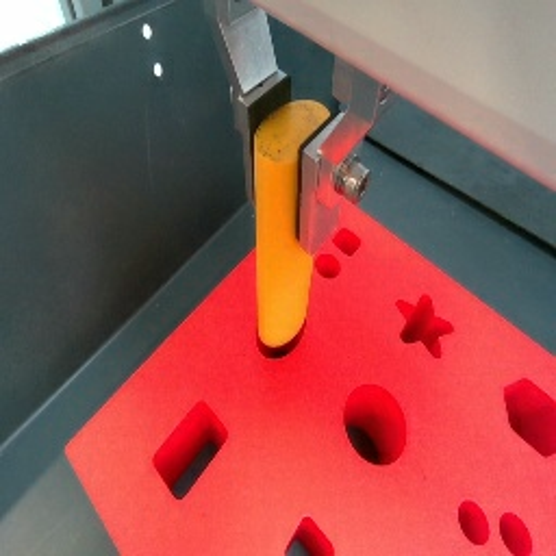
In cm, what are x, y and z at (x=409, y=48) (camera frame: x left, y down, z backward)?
(-2.8, -3.5, -6.8)

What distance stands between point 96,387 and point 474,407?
9.70 inches

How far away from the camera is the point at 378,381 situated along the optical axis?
20.0 cm

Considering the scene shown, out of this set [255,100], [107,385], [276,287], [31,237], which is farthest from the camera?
[107,385]

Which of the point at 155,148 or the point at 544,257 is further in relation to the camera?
the point at 544,257

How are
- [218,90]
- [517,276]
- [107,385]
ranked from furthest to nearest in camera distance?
1. [517,276]
2. [218,90]
3. [107,385]

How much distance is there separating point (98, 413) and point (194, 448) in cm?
5.7

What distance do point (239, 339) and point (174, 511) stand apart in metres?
0.078

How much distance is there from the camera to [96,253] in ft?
0.778

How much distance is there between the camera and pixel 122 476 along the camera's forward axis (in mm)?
168

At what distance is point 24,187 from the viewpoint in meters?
0.196

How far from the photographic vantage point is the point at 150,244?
0.268 m

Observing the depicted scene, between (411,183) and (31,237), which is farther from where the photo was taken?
(411,183)

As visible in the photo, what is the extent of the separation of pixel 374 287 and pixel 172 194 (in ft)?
0.543

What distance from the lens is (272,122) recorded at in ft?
0.417

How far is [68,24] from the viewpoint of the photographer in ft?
0.640

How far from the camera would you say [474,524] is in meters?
0.171

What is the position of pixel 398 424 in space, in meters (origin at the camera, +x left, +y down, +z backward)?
(-0.073, 0.064, -0.195)

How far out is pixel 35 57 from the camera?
18.6 centimetres

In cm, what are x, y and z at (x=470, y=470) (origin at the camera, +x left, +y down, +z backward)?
(-10.5, 7.6, -17.7)

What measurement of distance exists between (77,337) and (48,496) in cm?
7.6

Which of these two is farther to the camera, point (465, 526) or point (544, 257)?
point (544, 257)

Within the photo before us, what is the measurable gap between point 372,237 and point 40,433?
253 mm
